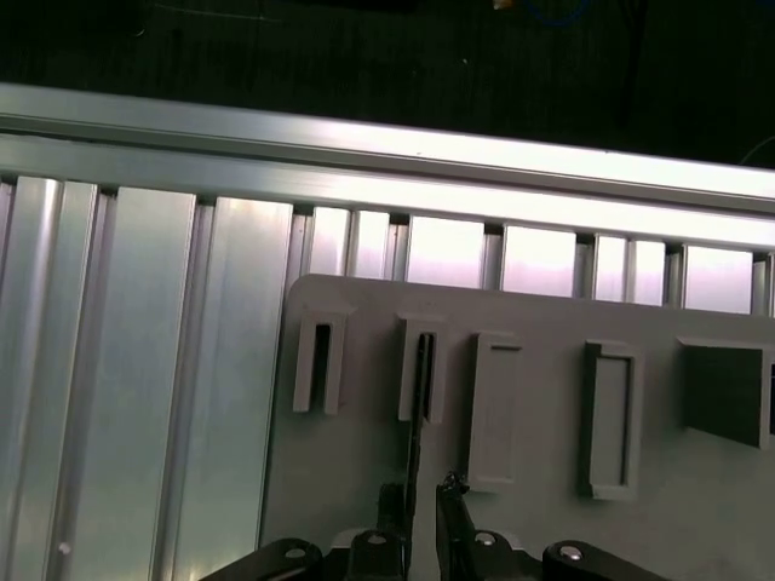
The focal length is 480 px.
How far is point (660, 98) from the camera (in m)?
1.066
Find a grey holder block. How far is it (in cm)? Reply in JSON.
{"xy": [728, 375], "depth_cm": 17.0}
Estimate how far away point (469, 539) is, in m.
0.117
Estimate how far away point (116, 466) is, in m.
0.185
